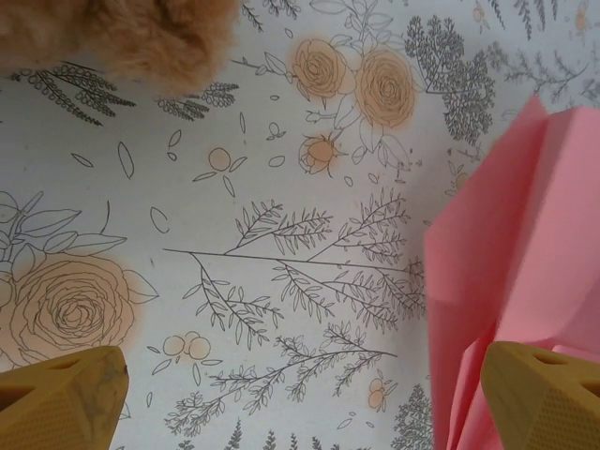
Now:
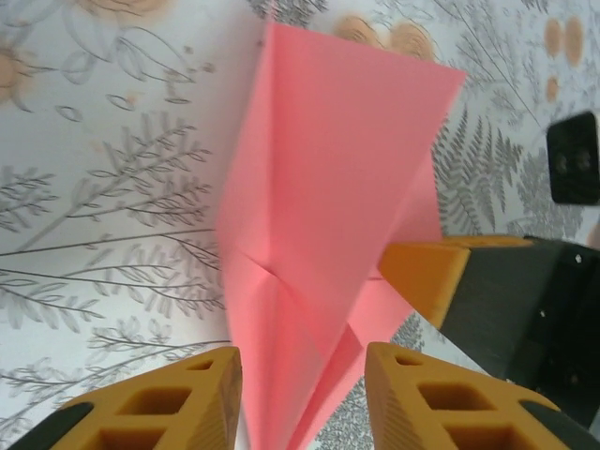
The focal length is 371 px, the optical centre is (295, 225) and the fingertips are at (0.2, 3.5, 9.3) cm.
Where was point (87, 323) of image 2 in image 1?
[326, 318]
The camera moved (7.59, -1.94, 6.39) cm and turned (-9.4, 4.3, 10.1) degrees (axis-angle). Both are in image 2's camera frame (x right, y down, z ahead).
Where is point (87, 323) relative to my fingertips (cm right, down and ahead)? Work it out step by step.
Same point in image 1: (326, 318)
Lens distortion: small
Corrected for the turn = (326, 318) rotated by (9.4, -4.3, -10.1) degrees = (308, 251)
Shift in x = 308 - 87 = 221 px
Pixels from centre = 308 - 295 = 13 px
Depth = (focal length × move right - pixels from centre × move ahead) / shift = (371 × 7.59 - 13 × 6.39) / 221 = (2815.89 - 83.07) / 221 = 2732.82 / 221 = 12.4 cm
Right of the camera = (x - centre x) × depth / focal length = (87 - 295) × 12.4 / 371 = -7.0 cm
Down from the camera = (y - centre y) × depth / focal length = (323 - 225) × 12.4 / 371 = 3.3 cm
Offset = (right, down, depth) - fingertips = (-7.0, 3.3, 12.4) - (0.2, 3.5, 9.3) = (-7.2, -0.2, 3.1) cm
If I closed now, would that point be between the fingertips? no
